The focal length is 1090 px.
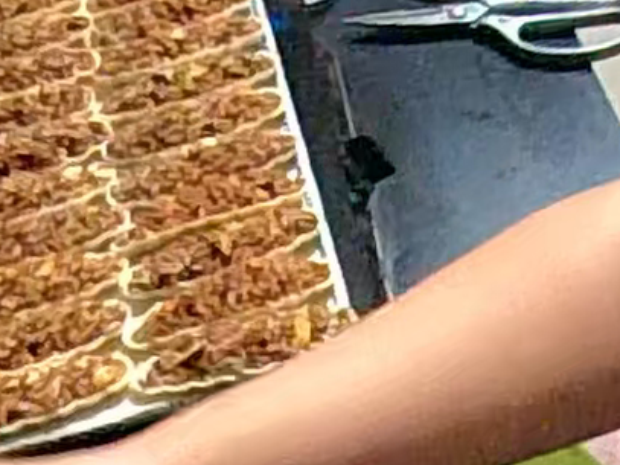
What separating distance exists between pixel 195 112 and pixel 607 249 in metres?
0.297

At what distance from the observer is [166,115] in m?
0.623

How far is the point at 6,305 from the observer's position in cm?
54.8

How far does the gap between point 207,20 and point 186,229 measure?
0.172 metres

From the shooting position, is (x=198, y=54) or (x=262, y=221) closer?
(x=262, y=221)

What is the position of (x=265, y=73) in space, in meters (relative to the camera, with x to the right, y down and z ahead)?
(-0.026, -0.093, 0.645)

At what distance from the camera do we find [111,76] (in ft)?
2.149

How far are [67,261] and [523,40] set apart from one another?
407 mm

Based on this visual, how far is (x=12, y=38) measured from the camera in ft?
2.242

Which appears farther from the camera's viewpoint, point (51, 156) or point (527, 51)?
point (527, 51)

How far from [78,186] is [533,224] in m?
0.291

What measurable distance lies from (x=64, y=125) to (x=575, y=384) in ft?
1.154

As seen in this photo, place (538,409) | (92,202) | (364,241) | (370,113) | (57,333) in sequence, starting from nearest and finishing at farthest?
1. (538,409)
2. (57,333)
3. (92,202)
4. (364,241)
5. (370,113)

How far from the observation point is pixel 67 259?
560 millimetres

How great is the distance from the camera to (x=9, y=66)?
0.667m

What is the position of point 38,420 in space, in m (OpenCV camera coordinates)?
(-0.126, 0.087, 0.500)

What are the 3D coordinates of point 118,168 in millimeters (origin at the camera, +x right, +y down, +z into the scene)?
(-108, -36, 609)

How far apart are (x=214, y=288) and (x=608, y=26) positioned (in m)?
0.414

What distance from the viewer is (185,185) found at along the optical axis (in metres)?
0.585

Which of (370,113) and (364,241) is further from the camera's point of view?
(370,113)

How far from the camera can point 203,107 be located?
61.9 centimetres

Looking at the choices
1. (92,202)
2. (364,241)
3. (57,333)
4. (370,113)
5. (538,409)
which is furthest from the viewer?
(370,113)

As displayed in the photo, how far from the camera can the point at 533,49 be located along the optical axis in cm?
80.4
